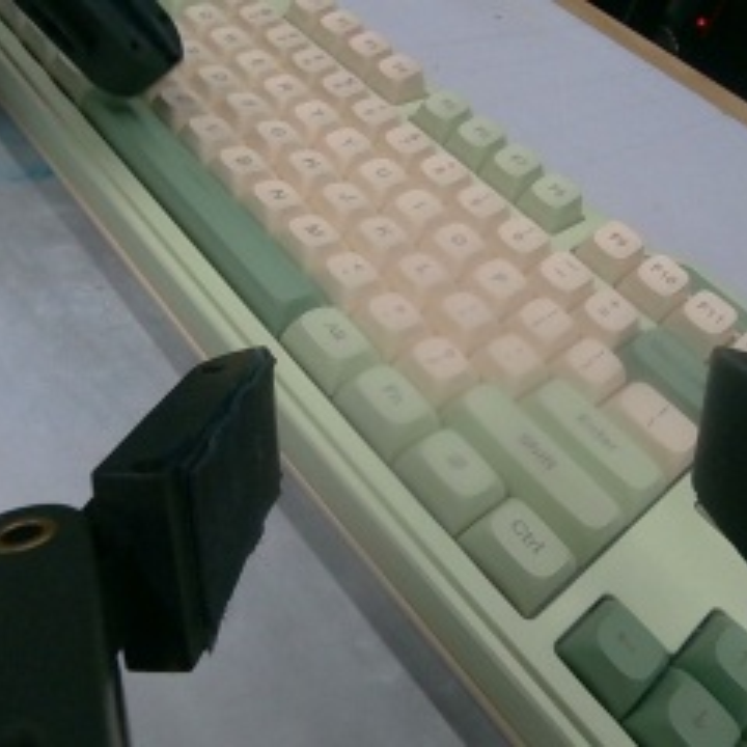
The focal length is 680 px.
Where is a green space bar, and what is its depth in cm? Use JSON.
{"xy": [263, 275], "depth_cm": 18.3}
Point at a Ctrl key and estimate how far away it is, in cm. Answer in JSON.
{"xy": [515, 549], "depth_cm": 14.7}
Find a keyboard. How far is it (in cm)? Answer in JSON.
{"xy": [347, 228], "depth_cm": 20.9}
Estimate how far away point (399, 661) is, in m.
0.153
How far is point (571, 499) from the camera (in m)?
0.158
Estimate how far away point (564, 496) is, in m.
0.158
